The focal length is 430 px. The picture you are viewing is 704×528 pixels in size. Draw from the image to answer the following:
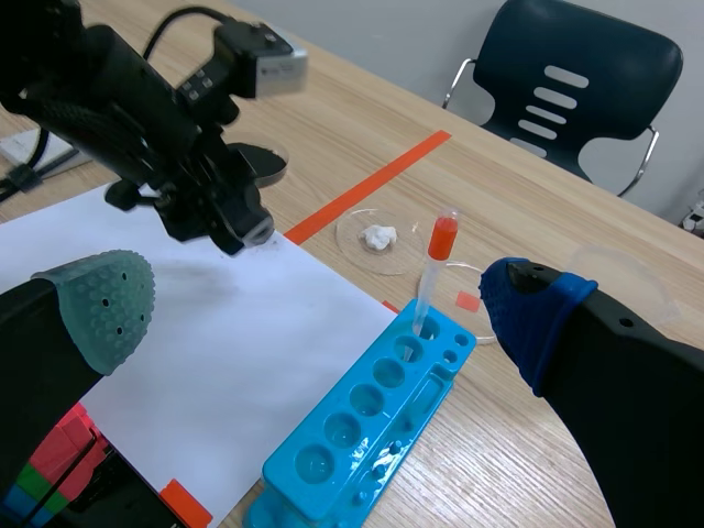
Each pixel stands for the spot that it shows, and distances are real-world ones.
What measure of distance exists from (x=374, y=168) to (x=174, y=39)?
1.307 feet

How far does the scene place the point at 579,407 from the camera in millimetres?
86

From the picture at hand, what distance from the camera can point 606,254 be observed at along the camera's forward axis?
49.3 cm

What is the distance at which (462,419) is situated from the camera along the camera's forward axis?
320mm

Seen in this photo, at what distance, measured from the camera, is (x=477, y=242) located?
462 mm

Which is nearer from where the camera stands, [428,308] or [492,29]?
[428,308]

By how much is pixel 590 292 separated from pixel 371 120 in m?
0.548

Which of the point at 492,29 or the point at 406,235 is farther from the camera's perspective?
the point at 492,29

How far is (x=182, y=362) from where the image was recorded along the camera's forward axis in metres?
0.306

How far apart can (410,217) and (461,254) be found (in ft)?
0.226

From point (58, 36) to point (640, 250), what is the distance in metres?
0.576

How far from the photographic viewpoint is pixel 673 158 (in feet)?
4.895

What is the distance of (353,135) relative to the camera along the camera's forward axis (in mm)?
559

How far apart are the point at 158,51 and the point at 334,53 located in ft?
2.618

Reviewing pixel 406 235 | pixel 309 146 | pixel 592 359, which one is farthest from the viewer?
pixel 309 146

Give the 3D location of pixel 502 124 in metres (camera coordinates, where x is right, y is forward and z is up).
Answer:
(0.426, 1.276, 0.407)

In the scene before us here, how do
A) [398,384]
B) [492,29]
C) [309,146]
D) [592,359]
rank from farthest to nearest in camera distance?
[492,29] > [309,146] > [398,384] > [592,359]

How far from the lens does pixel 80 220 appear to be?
1.221ft

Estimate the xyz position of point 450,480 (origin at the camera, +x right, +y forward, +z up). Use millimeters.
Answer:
(62, 288, -147)

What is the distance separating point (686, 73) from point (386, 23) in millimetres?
906

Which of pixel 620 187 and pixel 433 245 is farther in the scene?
pixel 620 187

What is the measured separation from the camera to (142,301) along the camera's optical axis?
10.7 centimetres

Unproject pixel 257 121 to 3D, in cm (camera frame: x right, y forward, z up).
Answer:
(-12.7, 53.8, 17.6)
